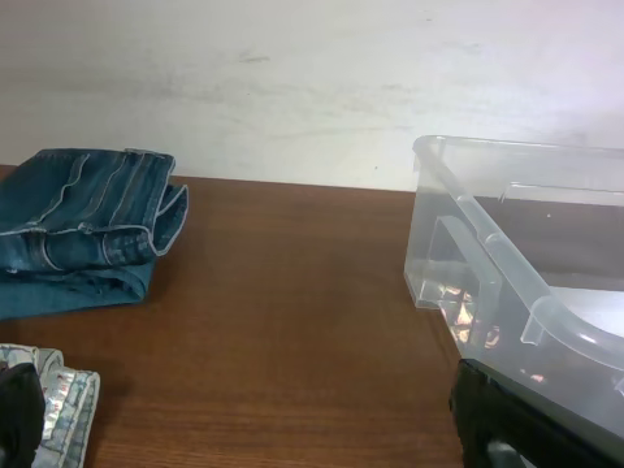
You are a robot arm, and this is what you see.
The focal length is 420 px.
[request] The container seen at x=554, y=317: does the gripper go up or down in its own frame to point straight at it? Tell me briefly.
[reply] Go down.
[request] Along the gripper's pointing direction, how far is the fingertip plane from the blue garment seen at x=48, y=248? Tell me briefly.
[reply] 23.5 centimetres or so.
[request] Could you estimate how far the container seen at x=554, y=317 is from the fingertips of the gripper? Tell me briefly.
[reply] Around 15.4 centimetres, I'd say.
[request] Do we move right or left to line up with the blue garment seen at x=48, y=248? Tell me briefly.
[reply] Confirmed: left.
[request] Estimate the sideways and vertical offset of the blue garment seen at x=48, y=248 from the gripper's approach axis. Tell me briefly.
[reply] Shift 16.7 centimetres left and 9.1 centimetres down.
